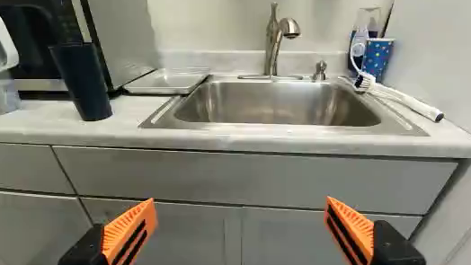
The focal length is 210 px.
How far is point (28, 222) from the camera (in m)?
0.58
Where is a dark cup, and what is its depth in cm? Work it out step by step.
Pixel: (84, 83)
Opposite edges: (67, 86), (102, 74)
Apparent span = sqrt((102 - 67)^2 + (86 - 74)^2) = 37 px
True span ≈ 7.4 cm
Distance = focal length * true span / apparent span = 210 * 7.4 / 37 = 42.0 cm
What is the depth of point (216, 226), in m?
0.54
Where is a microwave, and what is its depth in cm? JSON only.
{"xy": [119, 20], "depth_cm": 59.1}
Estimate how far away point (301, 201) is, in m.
0.48
